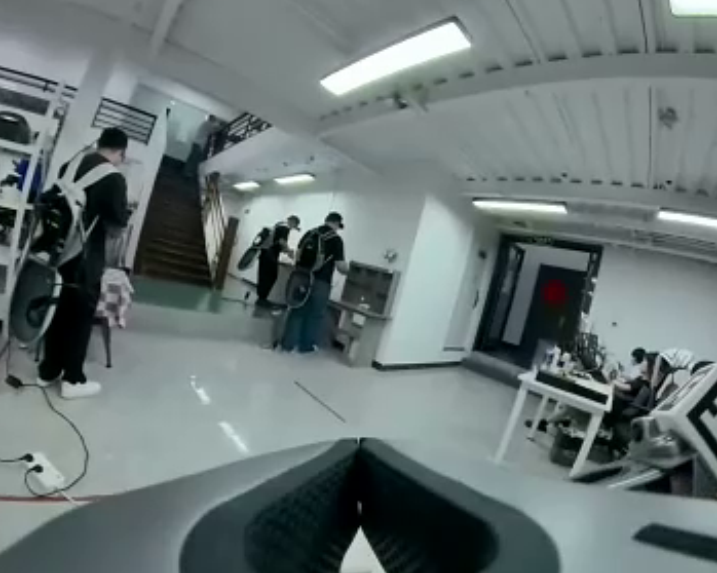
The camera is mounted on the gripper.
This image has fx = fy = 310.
Please report the distance between the lens and the point at [537, 315]. Report lengths in metres. Answer in JSON.
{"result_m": 4.57}
Does the point at [247, 401] or the point at [625, 233] sit farther from the camera? Answer in JSON.
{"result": "point at [625, 233]"}
Has the point at [547, 263] got more than 6 meters of space between it and the camera? Answer in JSON.
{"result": false}
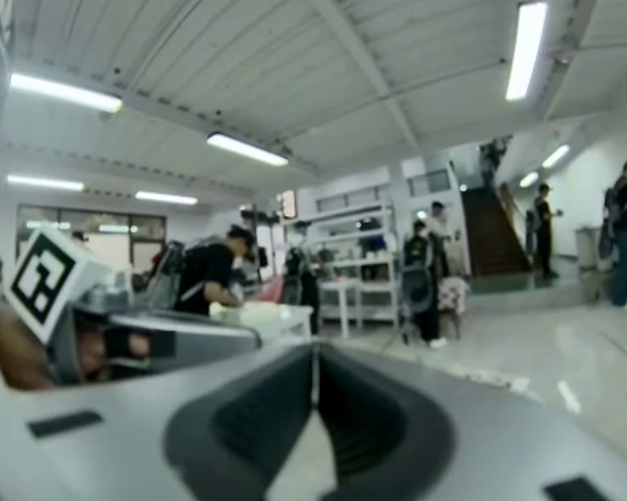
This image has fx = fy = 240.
Please report the distance between the lens and the point at [319, 129]. Report lengths in metres. Answer in JSON.
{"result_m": 2.57}
Does the point at [172, 183] or the point at [503, 80] sit farther from the camera? Answer in JSON.
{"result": "point at [172, 183]"}
Has the point at [215, 295] got more than 0.8 meters of space between it and the camera? Answer in JSON.
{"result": true}
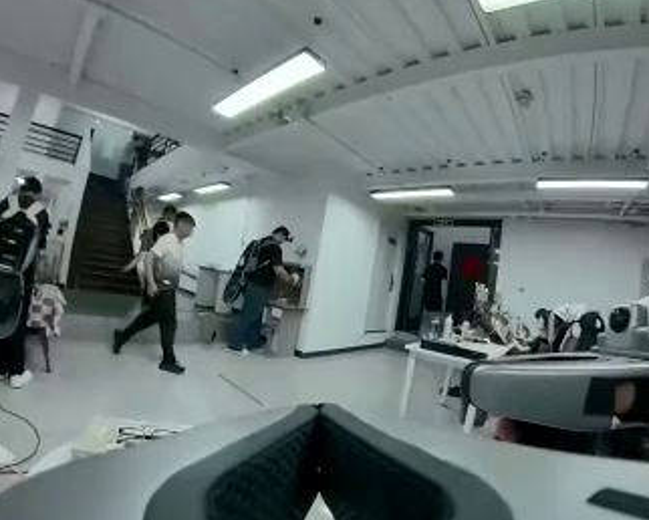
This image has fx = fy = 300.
Please report the distance between the lens and the point at [93, 81]. Report lengths in metres. Answer in JSON.
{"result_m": 2.54}
Does the point at [105, 383] or the point at [369, 281] sit farther from the camera? Answer in JSON.
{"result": "point at [369, 281]"}
Has the point at [442, 285] got more than 10 meters of space between it and the camera? Answer in JSON.
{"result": false}
